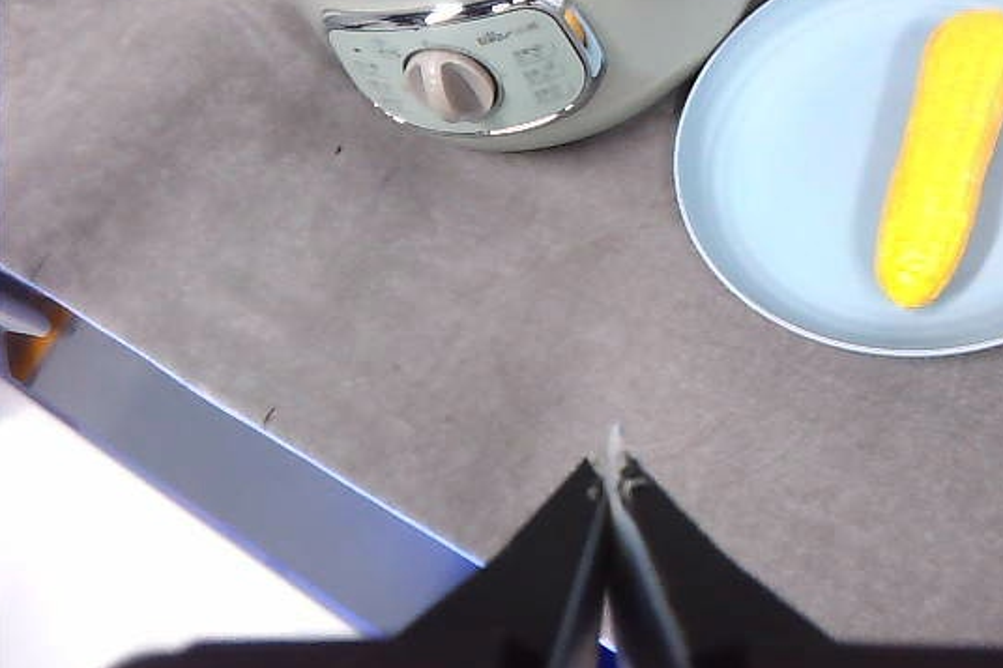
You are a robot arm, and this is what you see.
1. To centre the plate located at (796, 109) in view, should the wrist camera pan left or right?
Right.
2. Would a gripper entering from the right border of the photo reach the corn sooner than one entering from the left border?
Yes.
